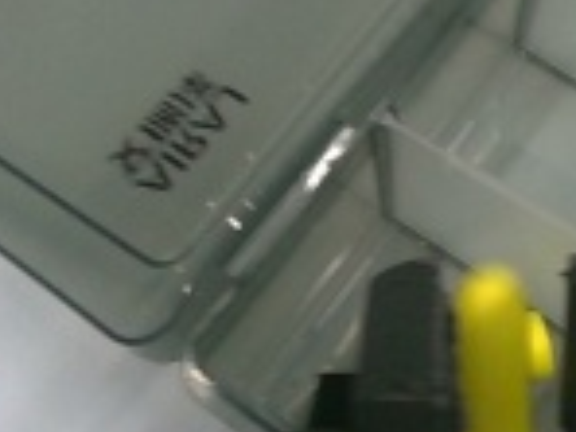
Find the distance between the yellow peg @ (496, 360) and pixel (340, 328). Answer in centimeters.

Approx. 7.5 cm

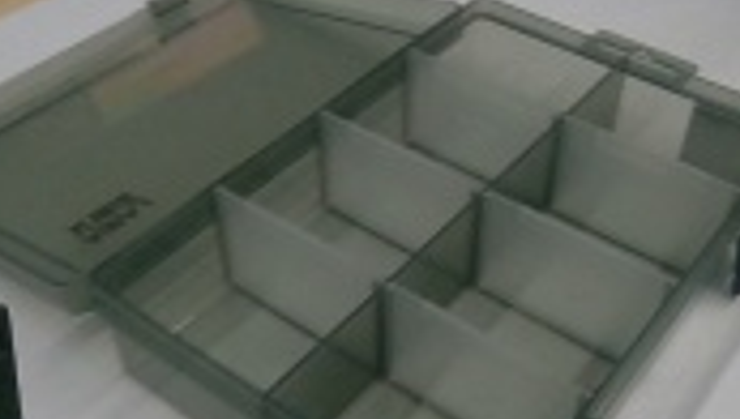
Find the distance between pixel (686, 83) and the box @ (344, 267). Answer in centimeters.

Approx. 15.3 cm

